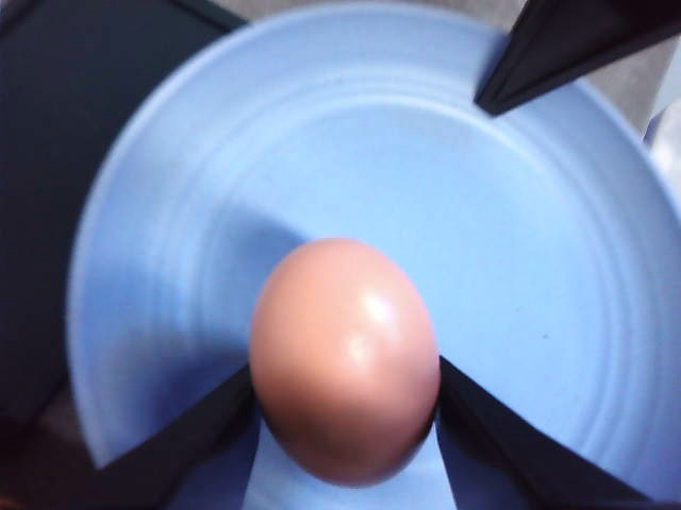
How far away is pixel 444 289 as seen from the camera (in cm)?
17.8

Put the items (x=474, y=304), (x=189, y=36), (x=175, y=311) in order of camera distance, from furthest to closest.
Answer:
1. (x=189, y=36)
2. (x=474, y=304)
3. (x=175, y=311)

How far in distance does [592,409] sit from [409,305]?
0.364 feet

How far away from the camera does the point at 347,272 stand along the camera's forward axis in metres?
0.105

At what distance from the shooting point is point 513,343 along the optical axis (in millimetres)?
178

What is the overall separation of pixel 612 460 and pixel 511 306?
0.063 metres

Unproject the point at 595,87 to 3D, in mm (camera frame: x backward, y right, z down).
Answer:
(-330, 164, -113)

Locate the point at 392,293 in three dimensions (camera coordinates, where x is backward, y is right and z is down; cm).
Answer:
(-10.7, 0.8, 0.9)

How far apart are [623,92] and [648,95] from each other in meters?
0.019

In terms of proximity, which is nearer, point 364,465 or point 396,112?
point 364,465

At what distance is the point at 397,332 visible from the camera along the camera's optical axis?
10.3 cm

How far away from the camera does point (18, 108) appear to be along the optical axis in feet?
0.881

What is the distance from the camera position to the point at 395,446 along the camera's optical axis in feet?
0.327

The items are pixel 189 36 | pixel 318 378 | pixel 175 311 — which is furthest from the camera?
pixel 189 36

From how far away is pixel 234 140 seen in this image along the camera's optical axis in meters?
0.175

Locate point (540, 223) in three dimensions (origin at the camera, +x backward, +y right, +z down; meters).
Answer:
(-0.195, 0.075, -0.012)

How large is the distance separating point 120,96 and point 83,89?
0.82 inches

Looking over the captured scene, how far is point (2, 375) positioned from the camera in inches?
8.77

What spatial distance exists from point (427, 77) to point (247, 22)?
0.166 metres

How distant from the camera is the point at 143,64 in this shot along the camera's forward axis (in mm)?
288

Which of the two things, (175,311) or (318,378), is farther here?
(175,311)

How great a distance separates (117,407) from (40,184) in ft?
0.572

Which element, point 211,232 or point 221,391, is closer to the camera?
point 221,391
